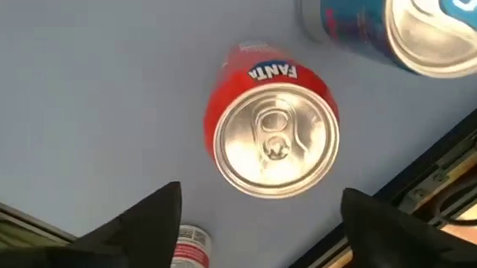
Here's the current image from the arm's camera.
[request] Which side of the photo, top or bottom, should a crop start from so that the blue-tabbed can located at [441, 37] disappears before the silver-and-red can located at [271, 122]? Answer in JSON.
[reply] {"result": "top"}
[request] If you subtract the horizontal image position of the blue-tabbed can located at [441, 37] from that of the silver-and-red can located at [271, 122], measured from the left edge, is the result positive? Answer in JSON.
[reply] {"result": "no"}
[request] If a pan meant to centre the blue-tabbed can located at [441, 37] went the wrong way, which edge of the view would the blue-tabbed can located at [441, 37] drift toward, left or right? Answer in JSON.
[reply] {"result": "right"}
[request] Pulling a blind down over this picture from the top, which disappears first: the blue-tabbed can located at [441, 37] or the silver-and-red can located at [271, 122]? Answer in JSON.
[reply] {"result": "the blue-tabbed can"}
